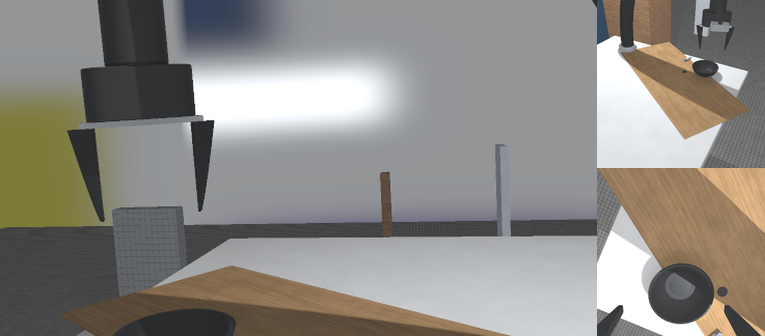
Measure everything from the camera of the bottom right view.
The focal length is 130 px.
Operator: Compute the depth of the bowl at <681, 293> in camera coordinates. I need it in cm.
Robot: The bowl at <681, 293> sits about 26.9 centimetres away.
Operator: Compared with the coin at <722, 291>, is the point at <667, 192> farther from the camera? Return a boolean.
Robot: False
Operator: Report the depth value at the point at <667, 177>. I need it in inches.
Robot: Depth: 9.1 inches.
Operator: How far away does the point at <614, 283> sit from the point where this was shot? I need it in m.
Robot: I'd estimate 0.262 metres.
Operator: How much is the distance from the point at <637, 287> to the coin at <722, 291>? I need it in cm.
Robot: ~17.3 centimetres
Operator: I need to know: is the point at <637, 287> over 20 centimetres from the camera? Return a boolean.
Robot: True
